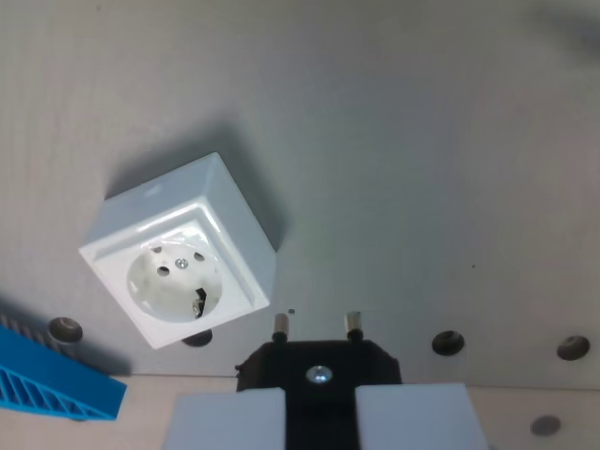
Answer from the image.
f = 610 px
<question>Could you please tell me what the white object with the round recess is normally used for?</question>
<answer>It is a power socket, used to supply electricity to devices that are plugged into it.</answer>
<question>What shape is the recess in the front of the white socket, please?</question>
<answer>Round</answer>
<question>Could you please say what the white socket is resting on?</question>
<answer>A grey metal surface</answer>
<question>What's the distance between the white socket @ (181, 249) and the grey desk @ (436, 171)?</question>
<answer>About 12.2 centimetres, straight-line.</answer>
